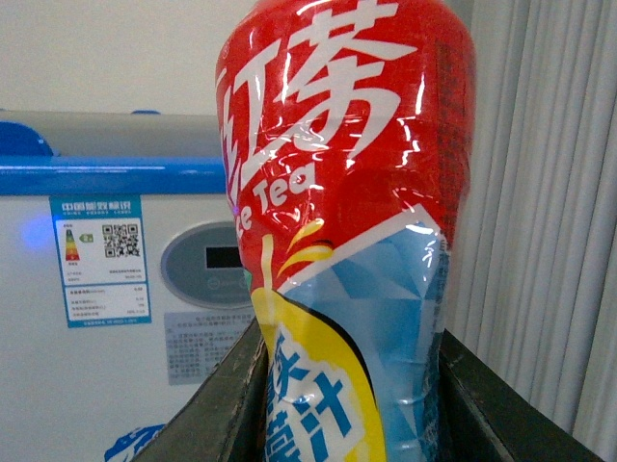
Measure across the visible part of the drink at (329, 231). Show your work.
Real size ≈ 4.2 cm
Edge pixels: (236, 231), (454, 231)
Apparent size = 454 - 236 = 218 px
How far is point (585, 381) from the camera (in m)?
0.511
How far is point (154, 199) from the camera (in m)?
0.257
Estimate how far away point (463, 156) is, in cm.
7.3
